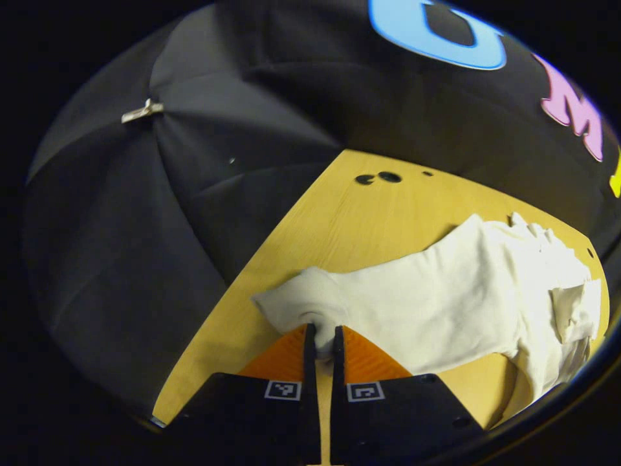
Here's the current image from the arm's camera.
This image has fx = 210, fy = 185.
So how far is the spot at column 277, row 286 from the spot at column 240, row 305 in cm? Round it. Write numbers in words. Five centimetres.
How much distance separates the camera from the spot at column 453, row 185 in cm? Round it. Write numbers in words. Forty-one centimetres.
Is the spot at column 224, row 305 at less than 10 centimetres from the camera? Reply YES or NO. NO.
Please tell me whether the spot at column 262, row 233 or the spot at column 240, row 305 is farther from the camera. The spot at column 262, row 233.
How far away from the viewer does the spot at column 277, row 286 sit in cm? Round it. Write numbers in words. Twenty-two centimetres.
Can you tell how far the spot at column 233, row 376 is from the camera in cm? Round it. Write numbers in words. Six centimetres.
Can you estimate how far the spot at column 262, row 233 is from the spot at column 224, row 331 in cm? Round it. Write numbers in words. Forty-four centimetres.
